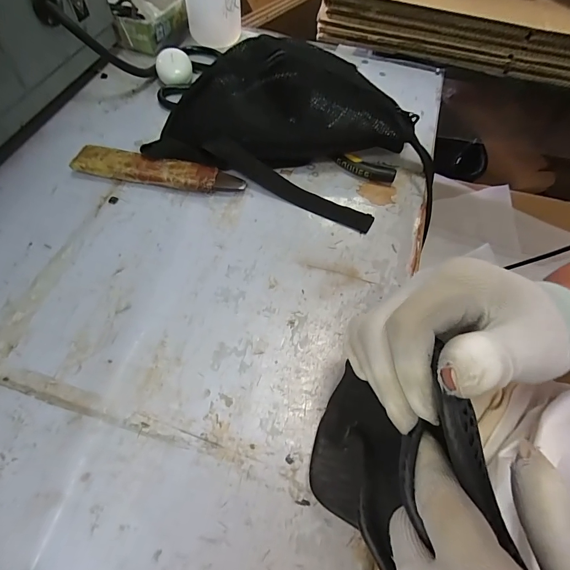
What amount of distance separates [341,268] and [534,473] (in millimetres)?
223

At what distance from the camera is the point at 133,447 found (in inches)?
10.14

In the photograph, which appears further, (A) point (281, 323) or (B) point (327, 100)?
(B) point (327, 100)

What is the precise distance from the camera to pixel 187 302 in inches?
12.54

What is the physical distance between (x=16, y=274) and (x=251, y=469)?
0.274 m

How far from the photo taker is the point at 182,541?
232 millimetres

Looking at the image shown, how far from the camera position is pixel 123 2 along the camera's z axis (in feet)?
1.717

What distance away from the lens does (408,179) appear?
41.2 cm

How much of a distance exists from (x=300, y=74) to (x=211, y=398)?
341 millimetres

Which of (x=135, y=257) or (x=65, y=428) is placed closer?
(x=65, y=428)

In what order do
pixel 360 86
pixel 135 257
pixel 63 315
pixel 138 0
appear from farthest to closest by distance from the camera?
pixel 138 0 > pixel 360 86 > pixel 135 257 > pixel 63 315

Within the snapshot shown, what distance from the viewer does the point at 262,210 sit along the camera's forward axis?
0.379 meters

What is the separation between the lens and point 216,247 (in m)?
0.351

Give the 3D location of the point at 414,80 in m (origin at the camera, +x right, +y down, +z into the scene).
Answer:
(0.193, -0.304, 0.519)

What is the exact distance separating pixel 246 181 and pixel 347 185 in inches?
4.56

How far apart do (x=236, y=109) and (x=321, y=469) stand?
367mm

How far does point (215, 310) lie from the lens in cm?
31.7

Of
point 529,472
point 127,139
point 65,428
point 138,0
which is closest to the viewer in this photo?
point 529,472

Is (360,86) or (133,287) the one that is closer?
(133,287)

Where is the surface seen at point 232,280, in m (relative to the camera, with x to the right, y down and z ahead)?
(-0.050, -0.004, 0.333)

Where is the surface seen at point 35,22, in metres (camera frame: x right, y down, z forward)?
(-0.271, -0.285, 0.378)

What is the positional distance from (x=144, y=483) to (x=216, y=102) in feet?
1.234

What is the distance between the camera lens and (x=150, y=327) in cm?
30.4
